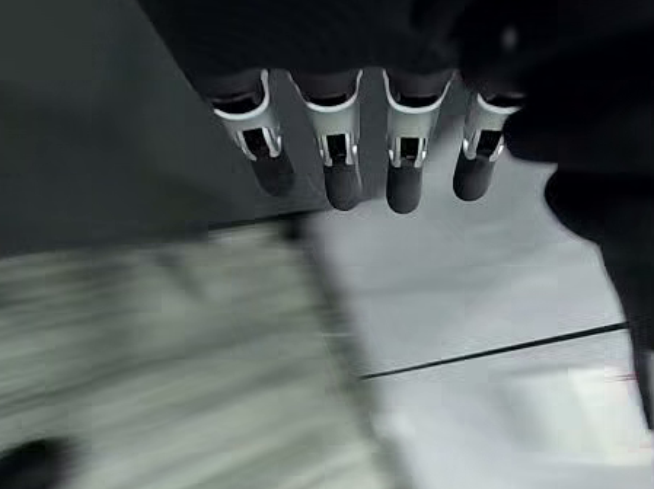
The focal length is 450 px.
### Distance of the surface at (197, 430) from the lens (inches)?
24.2 inches

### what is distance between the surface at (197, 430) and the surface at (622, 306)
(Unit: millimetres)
630 millimetres

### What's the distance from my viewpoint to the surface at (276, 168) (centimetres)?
15.5 centimetres

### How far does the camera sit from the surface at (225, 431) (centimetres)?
63.1 centimetres

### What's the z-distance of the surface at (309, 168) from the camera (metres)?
0.399 metres

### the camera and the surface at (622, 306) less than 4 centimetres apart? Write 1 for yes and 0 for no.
0

